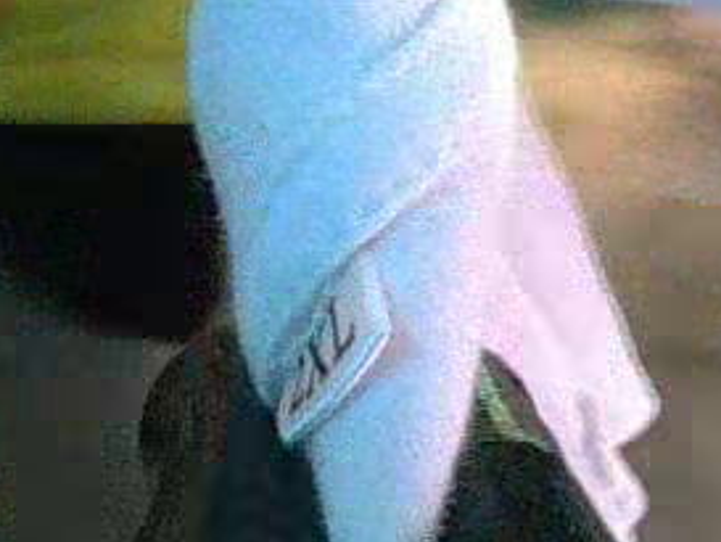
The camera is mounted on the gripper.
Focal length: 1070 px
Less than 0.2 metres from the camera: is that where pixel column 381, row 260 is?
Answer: Yep.
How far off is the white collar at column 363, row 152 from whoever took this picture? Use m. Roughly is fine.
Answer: 0.07 metres.
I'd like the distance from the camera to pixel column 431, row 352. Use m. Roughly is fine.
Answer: 0.07 metres.
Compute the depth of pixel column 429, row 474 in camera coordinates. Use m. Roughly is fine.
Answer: 0.07 metres.
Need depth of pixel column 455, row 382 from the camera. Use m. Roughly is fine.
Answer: 0.07 metres.
